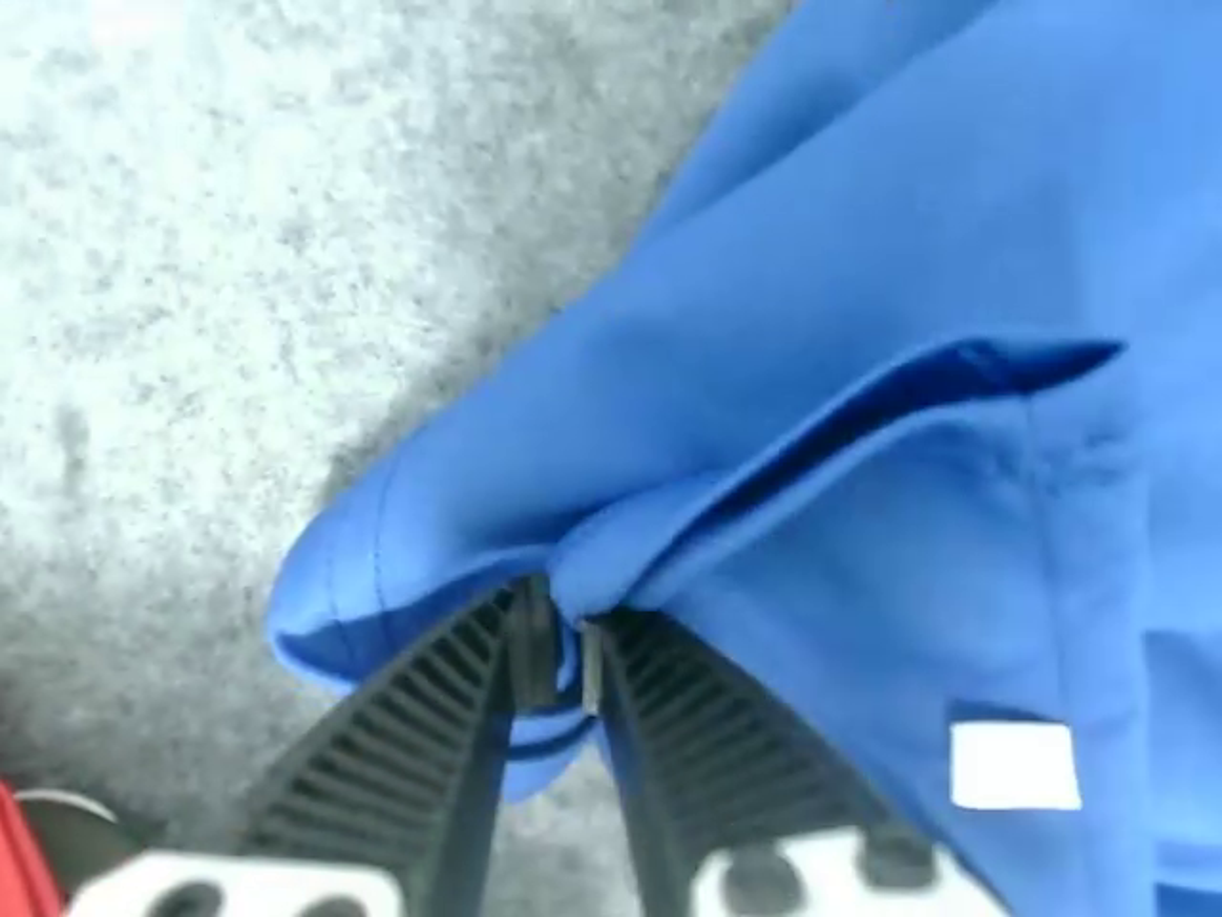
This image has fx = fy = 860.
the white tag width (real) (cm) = 2.0
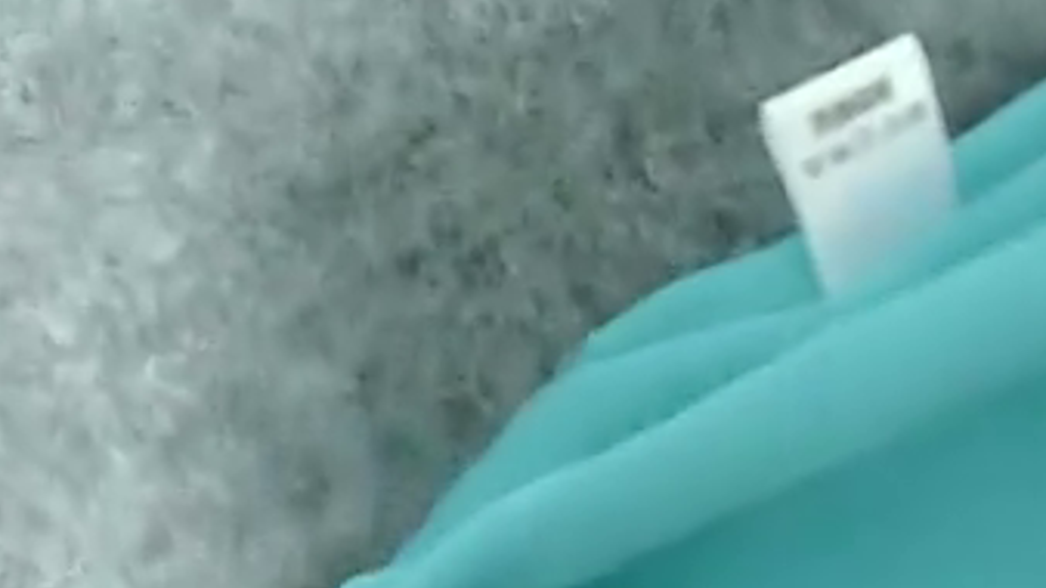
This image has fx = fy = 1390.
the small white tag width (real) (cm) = 1.4
